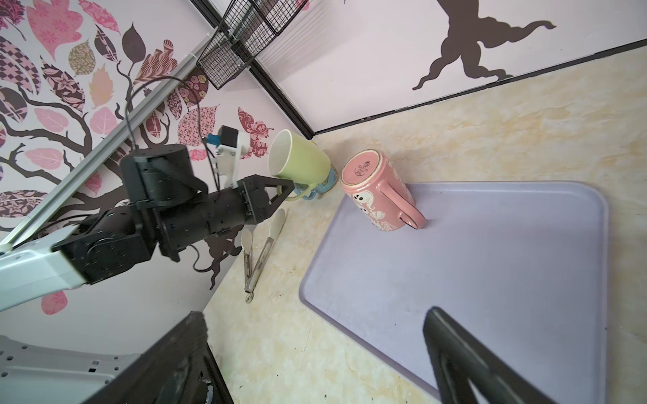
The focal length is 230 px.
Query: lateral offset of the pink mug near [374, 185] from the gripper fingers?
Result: right 8.9 centimetres
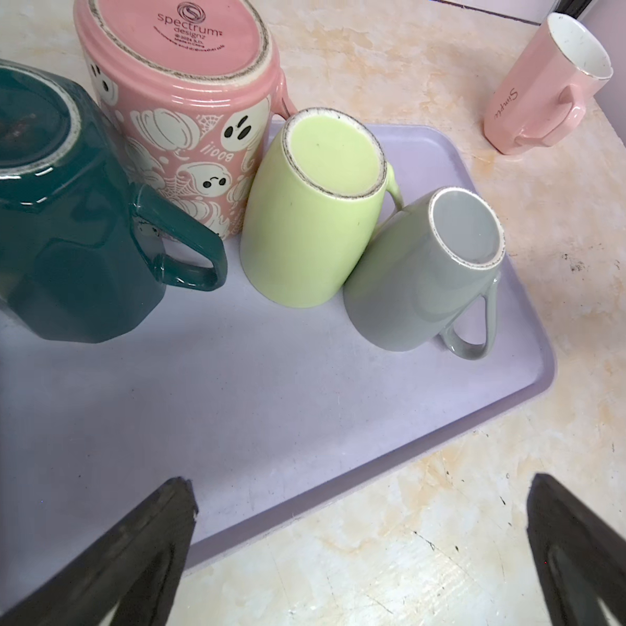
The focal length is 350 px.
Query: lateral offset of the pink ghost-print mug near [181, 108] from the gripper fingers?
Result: left 7.4 centimetres
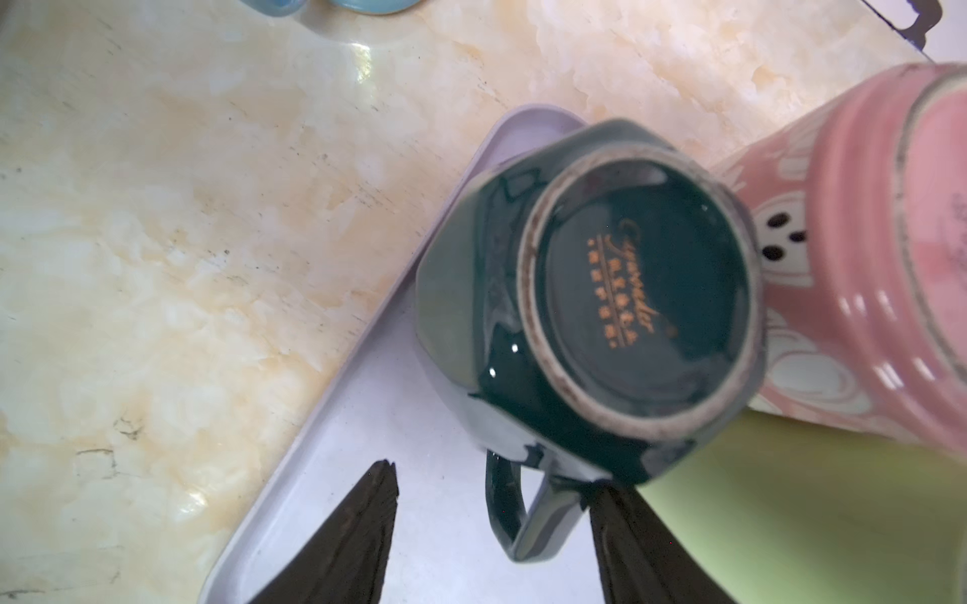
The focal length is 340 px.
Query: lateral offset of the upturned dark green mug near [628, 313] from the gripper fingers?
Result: right 2.4 centimetres
